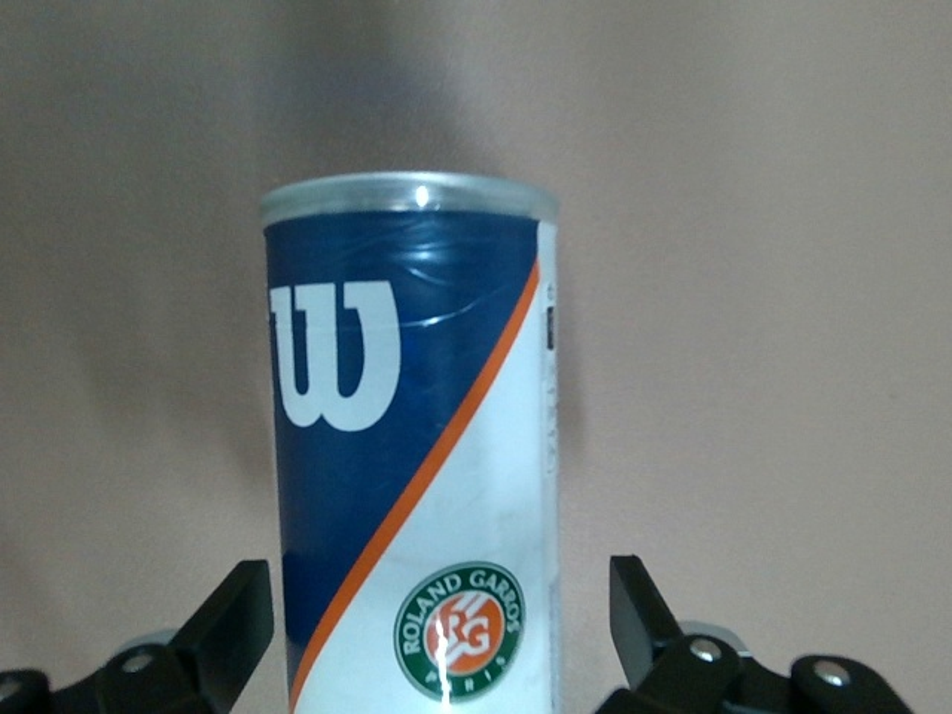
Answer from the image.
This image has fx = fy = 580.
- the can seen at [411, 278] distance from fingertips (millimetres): 93
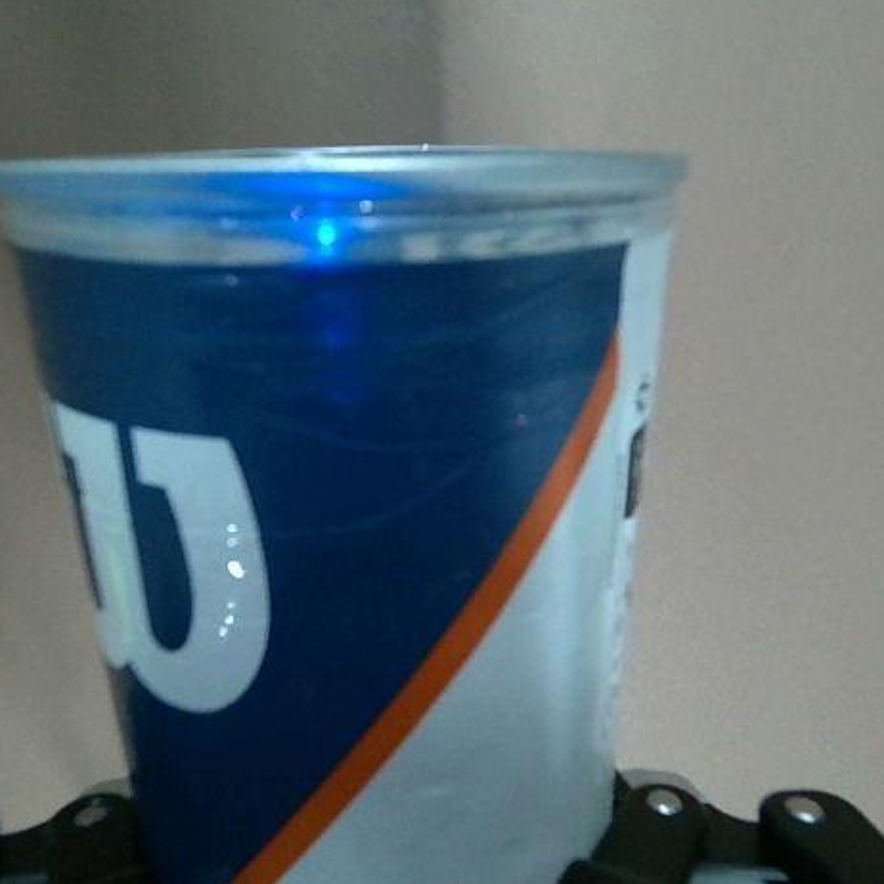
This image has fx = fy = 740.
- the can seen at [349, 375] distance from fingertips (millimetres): 101
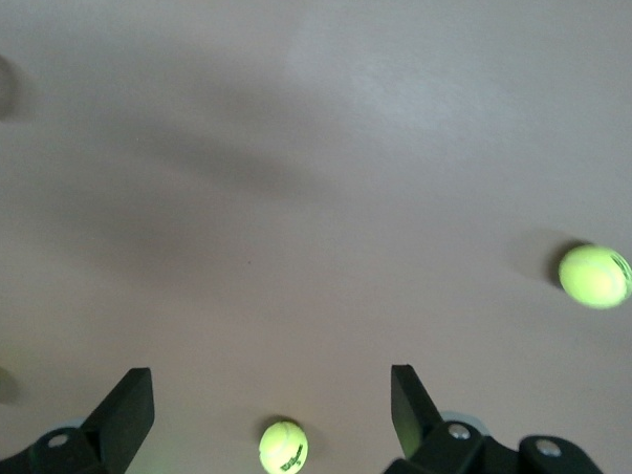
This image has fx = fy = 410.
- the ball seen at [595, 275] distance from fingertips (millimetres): 427
